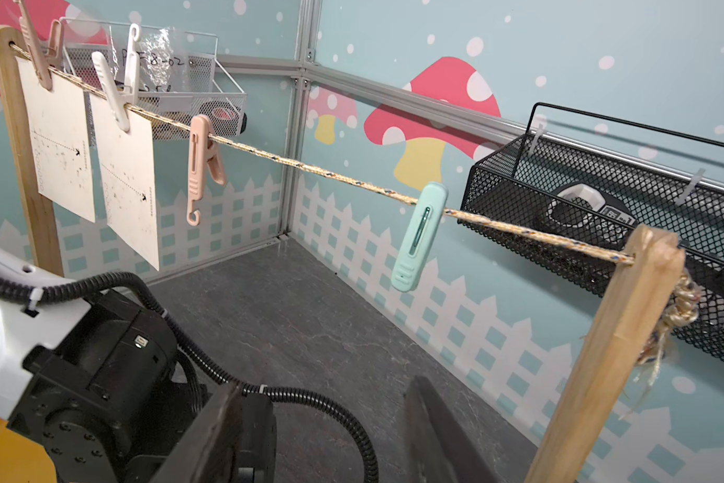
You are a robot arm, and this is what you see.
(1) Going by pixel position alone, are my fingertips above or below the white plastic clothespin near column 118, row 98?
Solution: The fingertips appear below the white plastic clothespin near column 118, row 98 in the 2D image.
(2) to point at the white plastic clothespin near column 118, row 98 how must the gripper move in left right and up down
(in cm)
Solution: For the TCP to aim directly at the white plastic clothespin near column 118, row 98, the required in-plane correction is 16.4 cm left and 3.6 cm up.
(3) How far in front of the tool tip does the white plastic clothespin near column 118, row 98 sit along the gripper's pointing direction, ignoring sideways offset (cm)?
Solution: The forward offset of the white plastic clothespin near column 118, row 98 from the gripper's fingertips along the tool axis is 22.8 cm.
